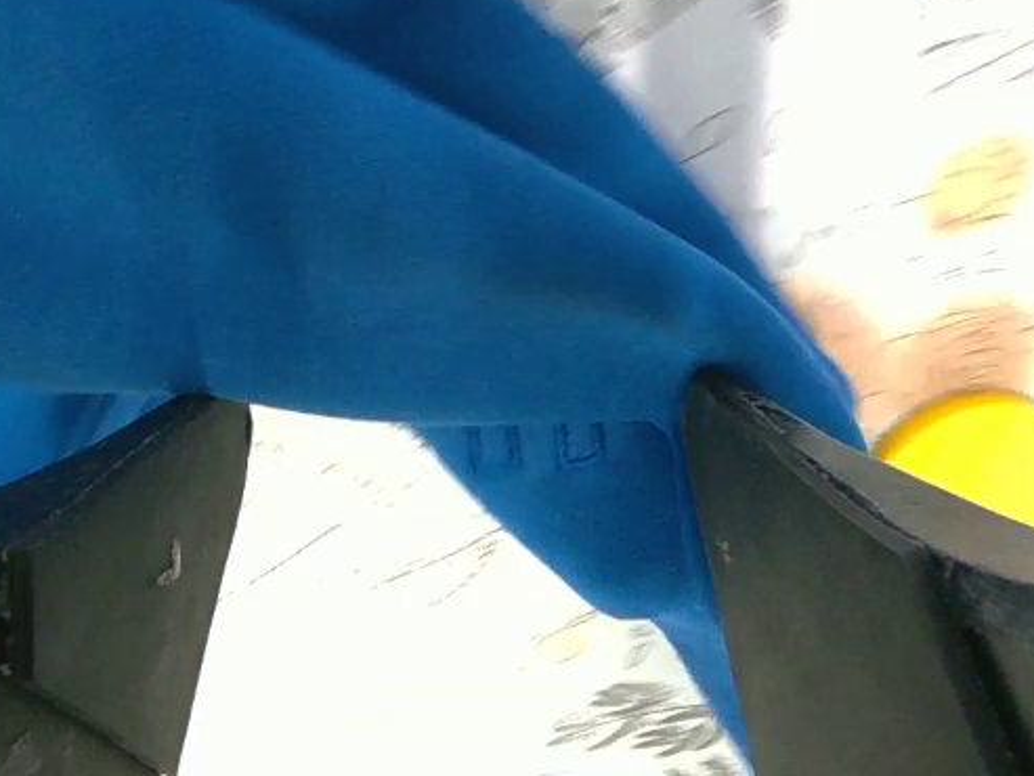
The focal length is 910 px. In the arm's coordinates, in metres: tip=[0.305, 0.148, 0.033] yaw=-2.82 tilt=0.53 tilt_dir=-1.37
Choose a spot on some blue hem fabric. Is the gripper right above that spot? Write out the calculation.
Blue hem fabric: at (80, 126)
Spot straight below the gripper: (458, 387)
Error right in the image ≈ -0.054 m
Error up in the image ≈ 0.044 m
Image right, in the arm's axes = (cos(yaw), sin(yaw)) = (cos(-2.82), sin(-2.82)) = (-0.949, -0.316)
Image up, in the arm's axes = (-sin(yaw), cos(yaw)) = (0.316, -0.949)
Move = error right * image right + error up * image up = -0.054 * (-0.949, -0.316) + 0.044 * (0.316, -0.949) = (0.065, -0.025) m
Goal = tip + move = (0.305, 0.148) + (0.065, -0.025) = (0.370, 0.123) m
Distance to move = sqrt(0.065^2 + (-0.025)^2) = 0.070 m
Lined up (within 0.02 m)? 0.070 >= 0.02, so no
